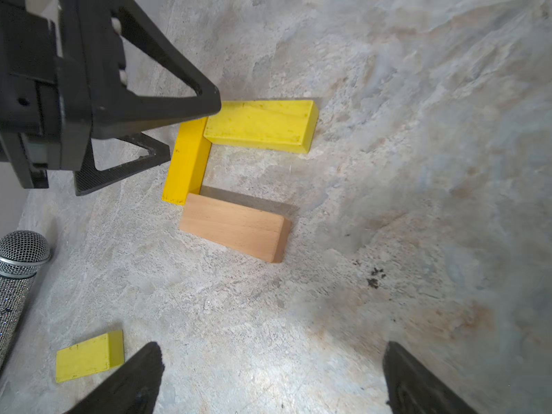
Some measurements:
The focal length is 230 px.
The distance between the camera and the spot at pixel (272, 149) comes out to 177 mm.
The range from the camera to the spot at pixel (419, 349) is 117 mm.
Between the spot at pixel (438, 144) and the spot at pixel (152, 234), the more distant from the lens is the spot at pixel (152, 234).
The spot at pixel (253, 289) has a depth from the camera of 164 mm.
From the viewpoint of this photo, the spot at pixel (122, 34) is 129 mm away.
